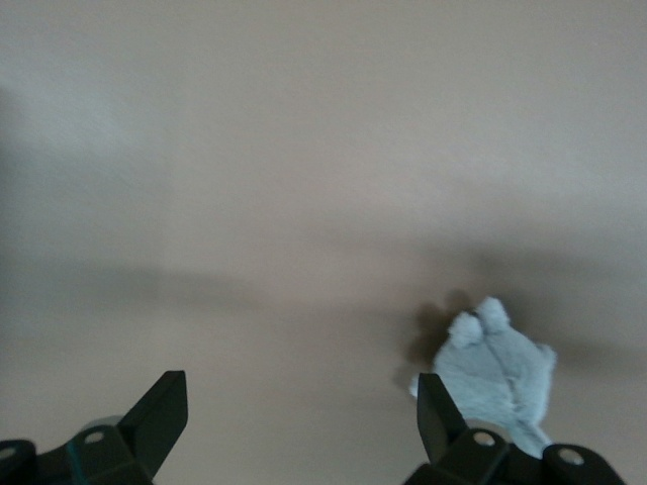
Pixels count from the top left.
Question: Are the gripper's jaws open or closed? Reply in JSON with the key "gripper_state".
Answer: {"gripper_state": "open"}

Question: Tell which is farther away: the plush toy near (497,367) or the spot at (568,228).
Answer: spot at (568,228)

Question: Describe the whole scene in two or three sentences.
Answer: A fuzzy light blue toy lies on a plain, pale surface at the lower right, partly hidden by one of the black gripper jaws. The other jaw is at the lower left. Soft shadows fall across the surface, and the rest of it is empty.

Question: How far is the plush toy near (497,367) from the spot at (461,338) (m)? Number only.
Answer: 0.032

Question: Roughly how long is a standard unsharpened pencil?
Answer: About 19 cm (7.5 inches)

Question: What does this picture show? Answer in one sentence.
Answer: It shows a black two-jawed gripper over a plain pale surface, with a fuzzy light blue toy by the right jaw.

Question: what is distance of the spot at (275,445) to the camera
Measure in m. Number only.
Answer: 0.332

